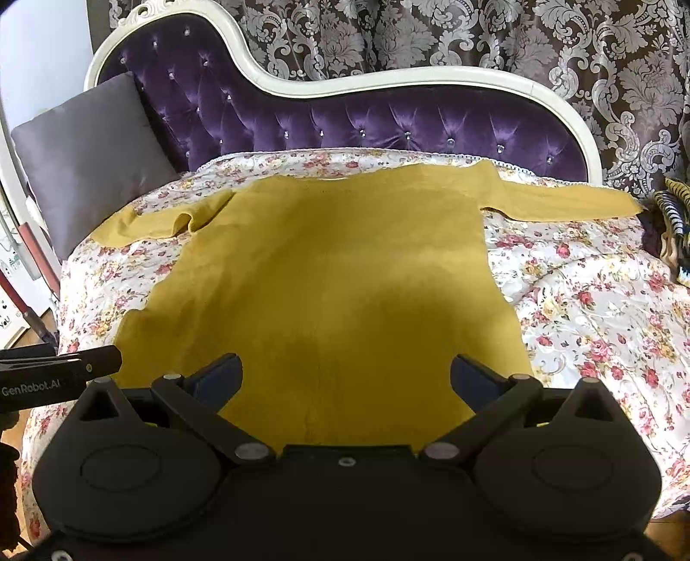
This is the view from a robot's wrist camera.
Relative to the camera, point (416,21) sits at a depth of 0.418 m.
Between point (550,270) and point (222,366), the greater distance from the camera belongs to point (550,270).
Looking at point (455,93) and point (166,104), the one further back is point (166,104).
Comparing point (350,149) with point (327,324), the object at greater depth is point (350,149).
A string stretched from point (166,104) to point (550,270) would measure 0.861 m.
